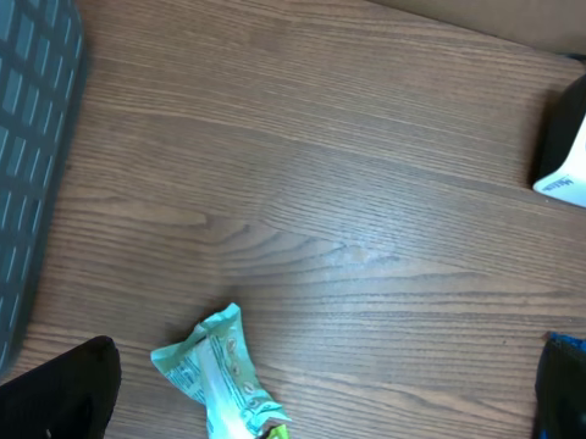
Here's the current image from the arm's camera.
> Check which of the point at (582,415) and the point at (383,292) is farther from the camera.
The point at (383,292).
